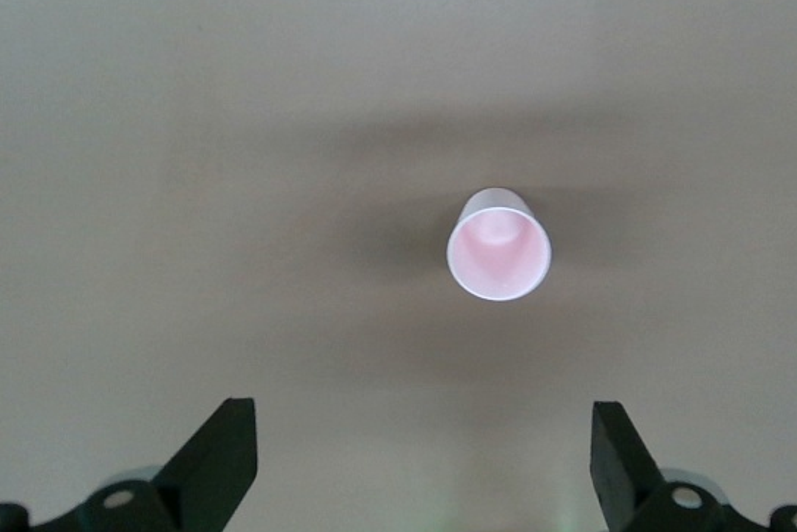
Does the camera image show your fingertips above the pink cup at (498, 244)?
no
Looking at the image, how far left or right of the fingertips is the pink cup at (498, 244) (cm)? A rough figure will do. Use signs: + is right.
4
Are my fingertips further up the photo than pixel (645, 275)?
no
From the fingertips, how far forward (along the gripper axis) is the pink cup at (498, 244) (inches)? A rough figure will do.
14
